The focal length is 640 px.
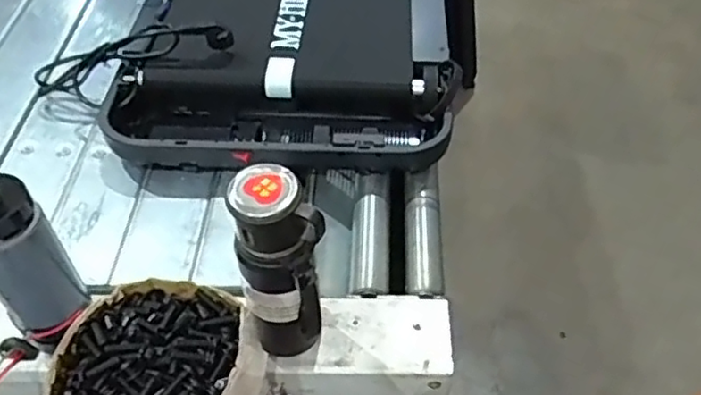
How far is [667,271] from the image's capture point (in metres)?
1.63

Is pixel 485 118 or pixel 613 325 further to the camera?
pixel 485 118

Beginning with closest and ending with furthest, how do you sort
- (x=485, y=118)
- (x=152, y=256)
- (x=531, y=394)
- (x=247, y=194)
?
(x=247, y=194)
(x=152, y=256)
(x=531, y=394)
(x=485, y=118)

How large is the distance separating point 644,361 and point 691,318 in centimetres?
20.2

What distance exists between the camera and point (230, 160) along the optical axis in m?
0.88

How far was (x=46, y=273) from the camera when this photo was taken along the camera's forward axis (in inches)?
26.36

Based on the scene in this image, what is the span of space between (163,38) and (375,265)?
45.0cm

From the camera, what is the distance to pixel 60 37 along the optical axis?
1093 millimetres

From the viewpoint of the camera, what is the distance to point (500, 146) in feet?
6.80

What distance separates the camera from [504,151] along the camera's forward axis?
204.4 centimetres

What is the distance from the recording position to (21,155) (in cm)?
94.9

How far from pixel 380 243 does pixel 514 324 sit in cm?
85.2

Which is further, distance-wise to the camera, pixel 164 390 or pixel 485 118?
pixel 485 118

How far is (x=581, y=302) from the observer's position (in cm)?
158.7

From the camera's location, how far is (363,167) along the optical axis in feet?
2.92

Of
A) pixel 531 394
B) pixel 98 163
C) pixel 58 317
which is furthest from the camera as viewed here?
pixel 531 394

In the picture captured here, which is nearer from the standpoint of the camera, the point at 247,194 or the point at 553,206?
the point at 247,194

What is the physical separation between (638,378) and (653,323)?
0.572 feet

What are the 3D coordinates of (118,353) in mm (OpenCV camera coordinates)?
(-180, 123, 513)

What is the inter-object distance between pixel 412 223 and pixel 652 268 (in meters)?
1.08

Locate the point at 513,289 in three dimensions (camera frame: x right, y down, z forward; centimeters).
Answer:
(41.9, 23.4, 159.0)

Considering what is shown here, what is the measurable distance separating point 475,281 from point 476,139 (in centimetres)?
59.9

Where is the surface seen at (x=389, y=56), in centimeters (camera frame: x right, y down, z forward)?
(7.1, -24.1, 111.9)
